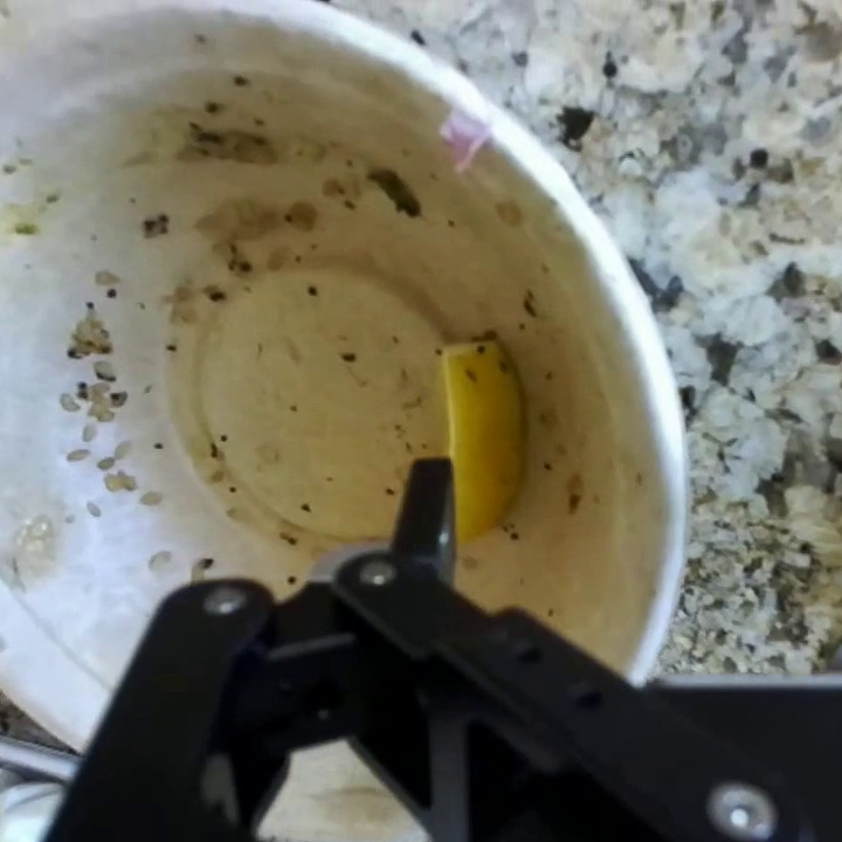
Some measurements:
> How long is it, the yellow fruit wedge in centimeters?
5.2
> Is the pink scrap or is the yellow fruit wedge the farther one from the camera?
yellow fruit wedge
